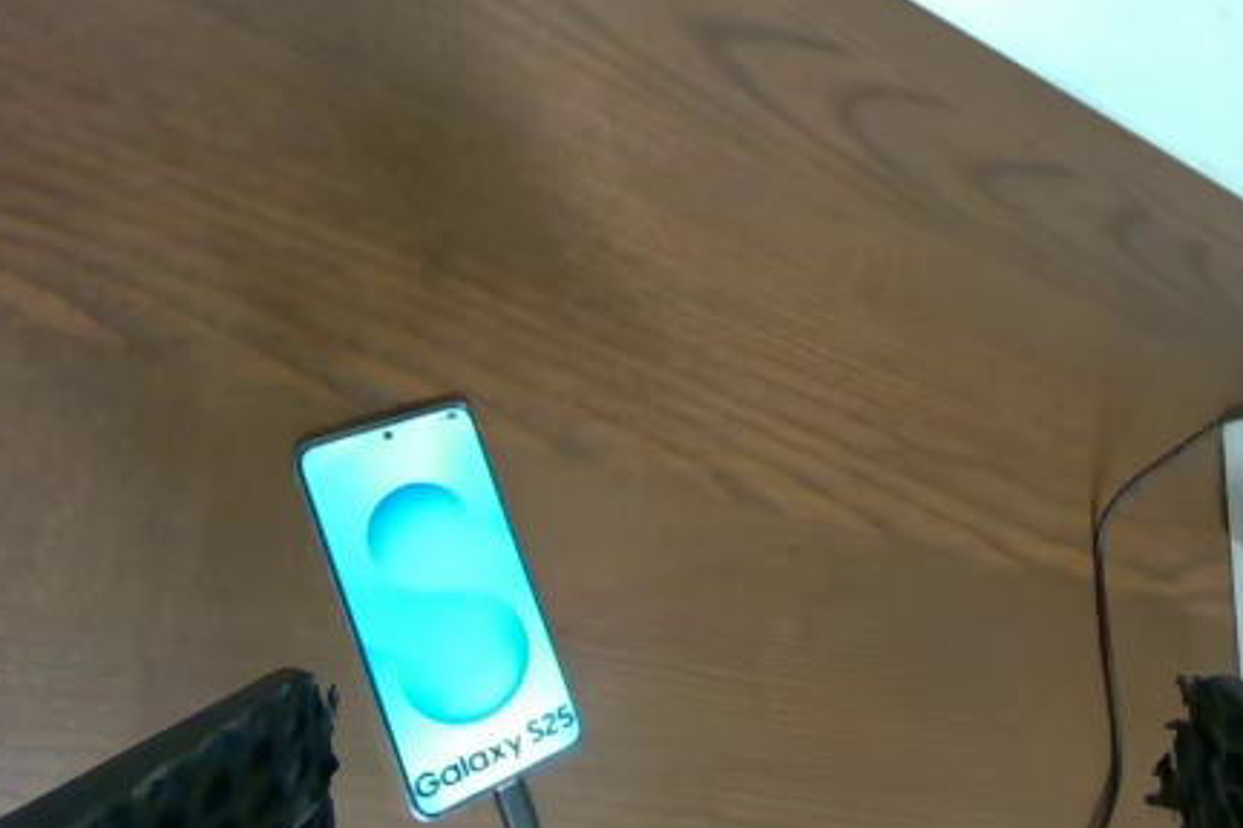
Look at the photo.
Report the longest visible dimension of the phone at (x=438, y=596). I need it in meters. Approximately 0.147 m
